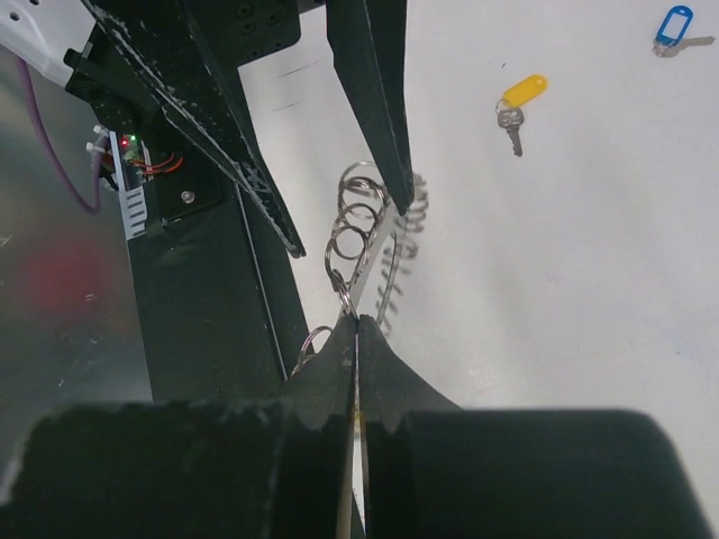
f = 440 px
Q1. Depth reading at the surface at [575, 102]?
A1. 43.0 cm

Q2. Depth reading at the surface at [174, 97]?
A2. 12.3 cm

Q3. Depth reading at the surface at [27, 199]?
A3. 49.9 cm

Q4. Depth reading at the surface at [174, 30]?
A4. 11.2 cm

Q5. Depth reading at the surface at [418, 365]?
A5. 39.8 cm

Q6. Depth reading at the surface at [475, 444]?
A6. 3.2 cm

